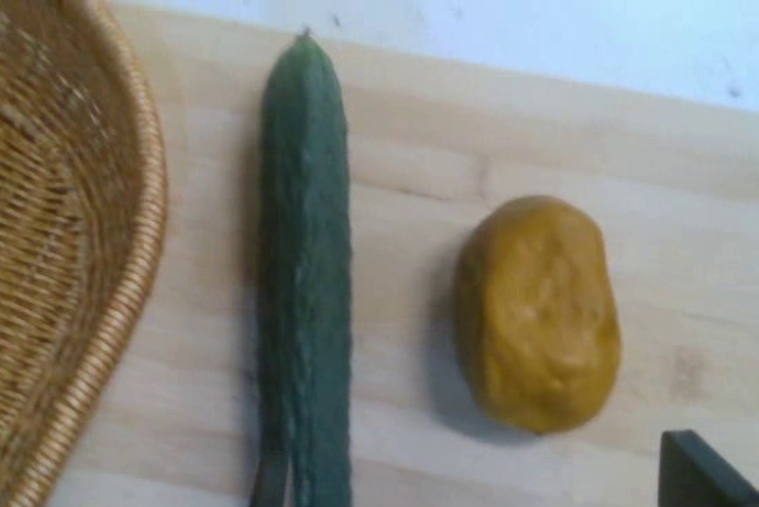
Input: If this photo were printed on thin paper and viewed from the front, which side would the potato be on, right or left?
Output: right
Input: If I nudge the cucumber away from the potato, which way does it travel in the photo, left or right?
Output: left
